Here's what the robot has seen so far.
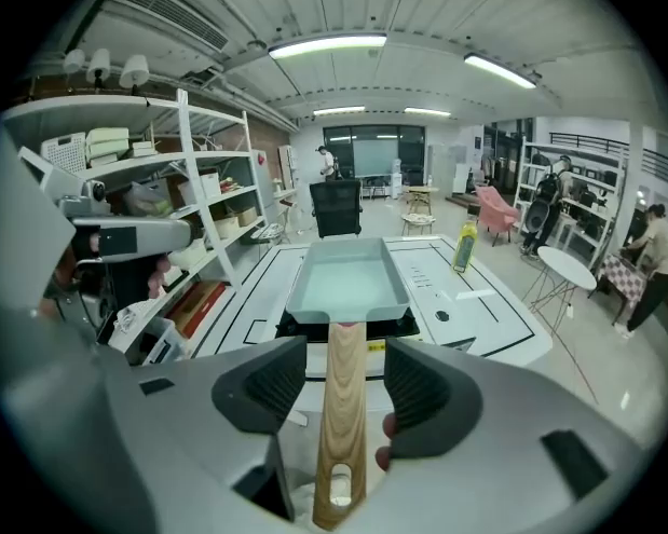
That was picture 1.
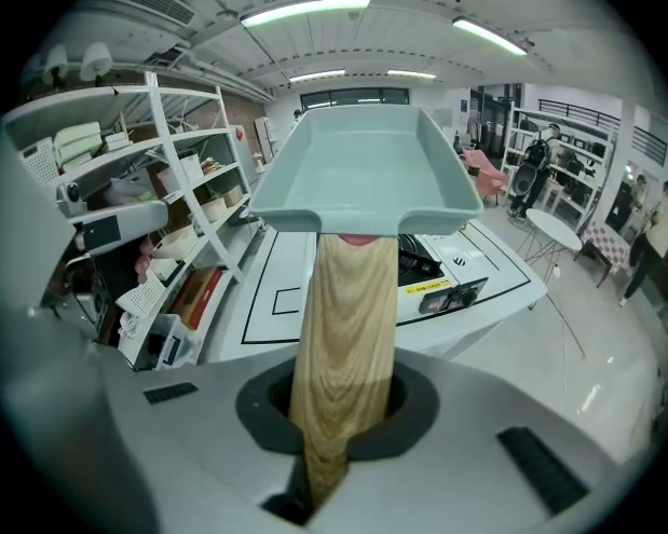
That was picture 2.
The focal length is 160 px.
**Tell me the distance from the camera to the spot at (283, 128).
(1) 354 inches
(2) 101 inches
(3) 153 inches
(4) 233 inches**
(3)

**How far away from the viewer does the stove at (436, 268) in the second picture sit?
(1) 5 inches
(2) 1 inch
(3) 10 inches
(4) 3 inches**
(3)

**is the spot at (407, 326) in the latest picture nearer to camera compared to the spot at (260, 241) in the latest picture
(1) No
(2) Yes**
(2)

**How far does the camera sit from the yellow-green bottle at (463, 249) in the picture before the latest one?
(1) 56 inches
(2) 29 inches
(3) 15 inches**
(3)

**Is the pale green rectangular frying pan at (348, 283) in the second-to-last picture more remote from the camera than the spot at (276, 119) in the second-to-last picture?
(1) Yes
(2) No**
(2)

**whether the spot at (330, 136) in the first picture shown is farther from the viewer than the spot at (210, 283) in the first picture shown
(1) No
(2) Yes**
(2)

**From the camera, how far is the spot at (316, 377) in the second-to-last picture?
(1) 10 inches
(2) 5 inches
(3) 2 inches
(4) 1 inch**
(1)

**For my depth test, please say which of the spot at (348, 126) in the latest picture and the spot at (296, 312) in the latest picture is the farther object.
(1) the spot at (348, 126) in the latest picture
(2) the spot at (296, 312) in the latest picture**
(2)

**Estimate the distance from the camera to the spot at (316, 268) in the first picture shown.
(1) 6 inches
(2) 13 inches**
(2)

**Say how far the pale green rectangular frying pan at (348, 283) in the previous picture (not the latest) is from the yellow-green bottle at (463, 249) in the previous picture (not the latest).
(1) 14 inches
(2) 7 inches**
(1)

